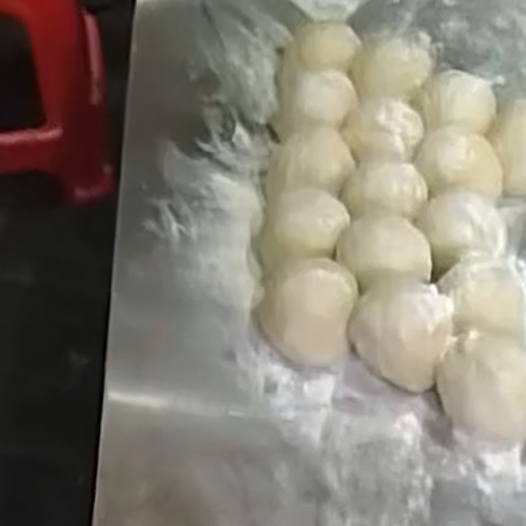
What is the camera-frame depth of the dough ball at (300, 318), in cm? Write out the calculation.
Opposite edges: (309, 257), (309, 366)
True size across the view ≈ 6.0 cm
Size in pixels = 366 − 257 = 109 px
Focal length ≈ 970 px
Depth = focal length × true size / size in pixels = 970 × 6.0 / 109 = 53.4 cm
